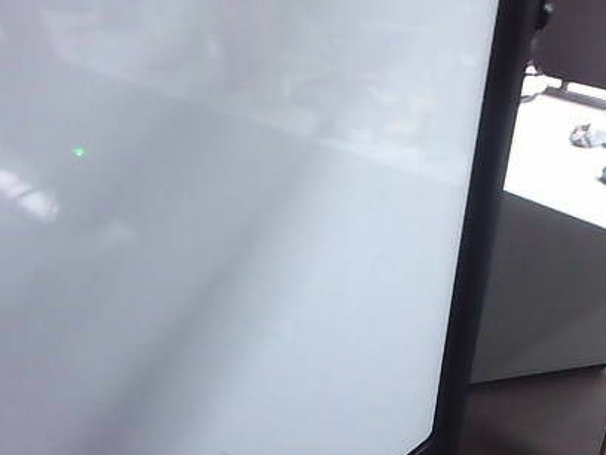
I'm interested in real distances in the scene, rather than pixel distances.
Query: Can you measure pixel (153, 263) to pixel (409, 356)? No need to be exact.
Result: 0.31 m
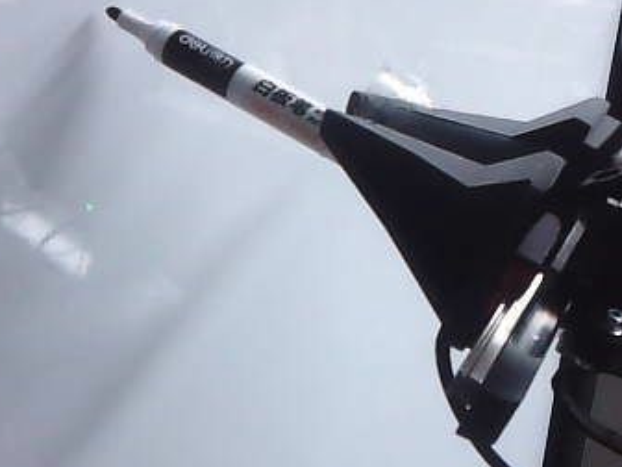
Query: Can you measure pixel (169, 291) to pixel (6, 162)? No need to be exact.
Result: 0.09 m
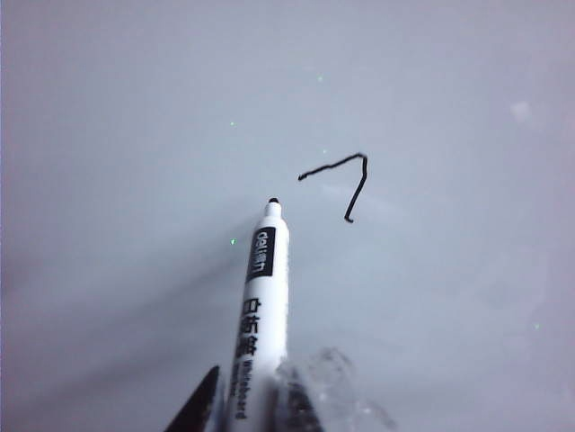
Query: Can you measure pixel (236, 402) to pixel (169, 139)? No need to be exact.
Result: 0.16 m
